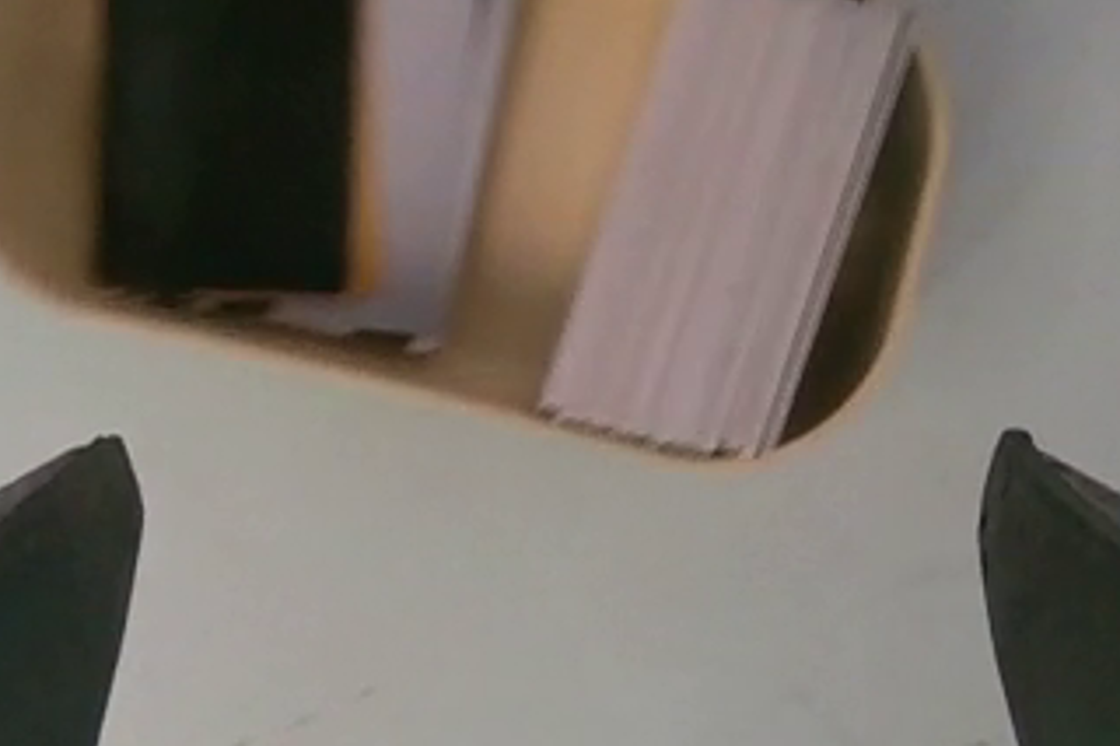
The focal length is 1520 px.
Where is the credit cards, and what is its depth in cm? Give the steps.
Position in the image: (726, 208)
Edge pixels: (619, 175), (844, 253)
Apparent size = √((844 − 619)² + (253 − 175)²) = 238 px
Actual size ≈ 4.2 cm
Distance from the camera = focal length × actual size ÷ apparent size = 1520 × 4.2 ÷ 238 = 26.8 cm
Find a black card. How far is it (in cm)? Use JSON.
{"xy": [222, 75], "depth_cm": 30.7}
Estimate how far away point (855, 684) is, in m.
0.328
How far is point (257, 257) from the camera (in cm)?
30.9
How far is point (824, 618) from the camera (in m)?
0.327
